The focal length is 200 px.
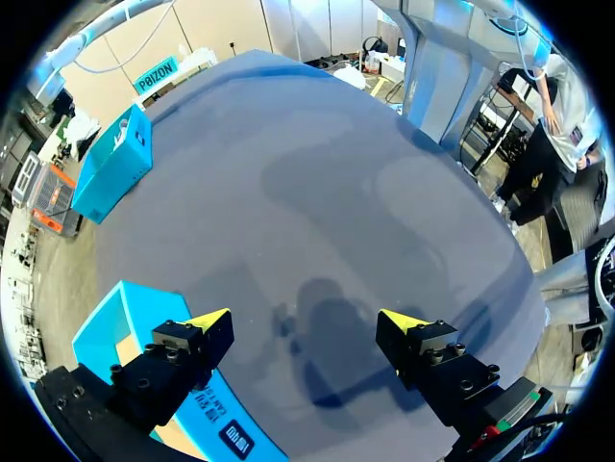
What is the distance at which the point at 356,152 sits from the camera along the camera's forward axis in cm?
38.3

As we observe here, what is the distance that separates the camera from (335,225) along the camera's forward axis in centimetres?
33.1

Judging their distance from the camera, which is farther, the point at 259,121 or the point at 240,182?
the point at 259,121

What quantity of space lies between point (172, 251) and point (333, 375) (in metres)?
0.369

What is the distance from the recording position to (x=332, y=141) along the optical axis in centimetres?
40.0

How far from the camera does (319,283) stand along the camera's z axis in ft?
0.985

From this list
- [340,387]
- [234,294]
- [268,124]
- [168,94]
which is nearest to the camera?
[340,387]

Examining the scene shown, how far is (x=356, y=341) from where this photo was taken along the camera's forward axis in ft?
0.865

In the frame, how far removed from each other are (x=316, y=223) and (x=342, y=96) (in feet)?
1.307

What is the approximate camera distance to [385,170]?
14.21 inches

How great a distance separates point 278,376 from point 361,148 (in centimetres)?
44.6

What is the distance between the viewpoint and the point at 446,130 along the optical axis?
60.1cm

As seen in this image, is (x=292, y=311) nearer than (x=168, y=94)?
Yes

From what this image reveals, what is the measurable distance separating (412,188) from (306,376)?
0.374 metres

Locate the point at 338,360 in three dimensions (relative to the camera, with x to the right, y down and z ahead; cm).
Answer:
(4.8, 18.3, 25.5)

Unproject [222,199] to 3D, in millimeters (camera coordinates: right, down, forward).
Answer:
(-165, -71, 374)

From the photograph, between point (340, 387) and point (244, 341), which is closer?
point (340, 387)

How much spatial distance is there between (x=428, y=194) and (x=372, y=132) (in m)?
0.189

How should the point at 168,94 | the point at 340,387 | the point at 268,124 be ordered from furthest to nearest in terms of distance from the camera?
the point at 168,94 > the point at 268,124 > the point at 340,387

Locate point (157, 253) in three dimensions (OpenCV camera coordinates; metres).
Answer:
(-0.317, 0.038, 0.348)

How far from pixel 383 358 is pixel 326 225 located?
0.763ft

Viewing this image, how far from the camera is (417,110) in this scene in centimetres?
60.0

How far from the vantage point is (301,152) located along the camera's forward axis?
1.297ft
